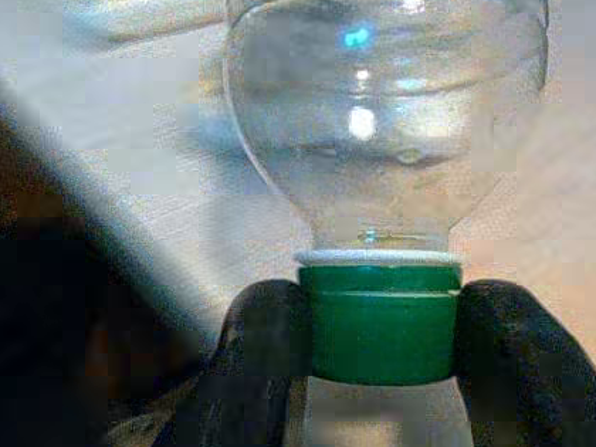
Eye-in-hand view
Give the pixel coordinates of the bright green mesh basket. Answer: I don't see a bright green mesh basket.
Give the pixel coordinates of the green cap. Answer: (379, 334)
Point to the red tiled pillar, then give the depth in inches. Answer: I can't spot any red tiled pillar.
